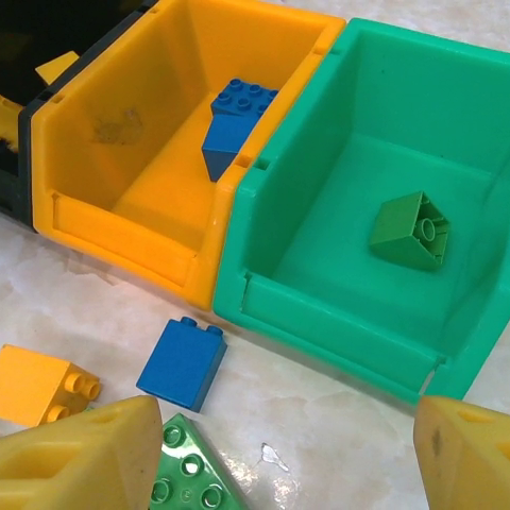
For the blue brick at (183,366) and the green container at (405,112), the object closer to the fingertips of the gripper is the blue brick.
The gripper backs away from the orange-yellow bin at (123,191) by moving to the right.
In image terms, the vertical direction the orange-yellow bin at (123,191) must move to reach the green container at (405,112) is up.
